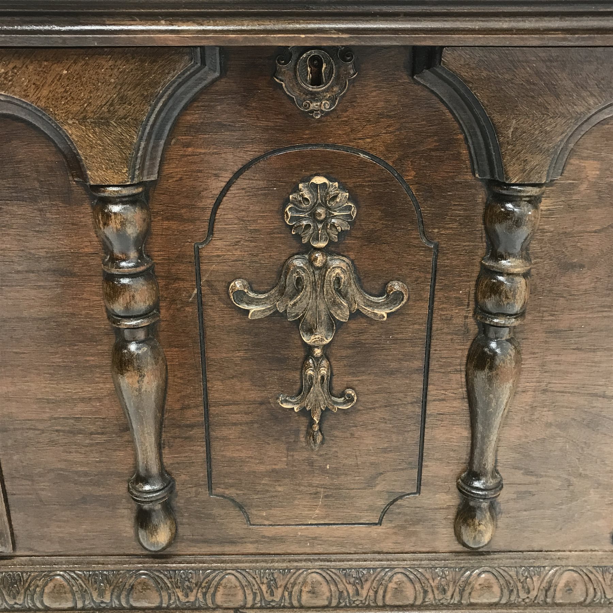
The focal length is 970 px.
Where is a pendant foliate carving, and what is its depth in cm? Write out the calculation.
Pixel: (317, 293)
Endpoints: (315, 447), (319, 177)
Size in pixels = √((319 - 315)² + (447 - 177)²) = 270 px
True size ≈ 17.4 cm
Distance = focal length × true size / size in pixels = 970 × 17.4 / 270 = 62.5 cm
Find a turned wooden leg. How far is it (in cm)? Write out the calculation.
Pixel: (137, 352)
Endpoints: (118, 186), (158, 548)
Size in pixels = √((158 - 118)² + (548 - 186)²) = 364 px
True size ≈ 23.2 cm
Distance = focal length × true size / size in pixels = 970 × 23.2 / 364 = 61.8 cm
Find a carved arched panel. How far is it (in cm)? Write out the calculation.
Pixel: (279, 350)
Endpoints: (312, 522), (318, 145)
Size in pixels = √((318 - 312)² + (522 - 145)²) = 377 px
True size ≈ 25.0 cm
Distance = focal length × true size / size in pixels = 970 × 25.0 / 377 = 64.3 cm
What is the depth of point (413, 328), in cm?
63.5
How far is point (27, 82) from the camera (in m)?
0.56
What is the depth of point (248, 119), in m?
0.59
